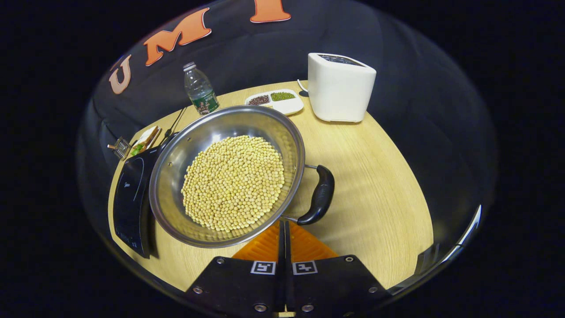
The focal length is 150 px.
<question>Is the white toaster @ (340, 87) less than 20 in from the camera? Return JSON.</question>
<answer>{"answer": true}</answer>
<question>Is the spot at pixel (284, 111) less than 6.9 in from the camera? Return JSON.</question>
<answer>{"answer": false}</answer>
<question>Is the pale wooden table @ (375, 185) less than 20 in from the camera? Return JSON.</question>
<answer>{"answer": true}</answer>
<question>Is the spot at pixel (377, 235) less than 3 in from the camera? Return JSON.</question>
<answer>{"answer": false}</answer>
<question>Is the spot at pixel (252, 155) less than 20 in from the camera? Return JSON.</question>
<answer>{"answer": true}</answer>
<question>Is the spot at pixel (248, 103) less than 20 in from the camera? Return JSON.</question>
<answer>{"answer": true}</answer>
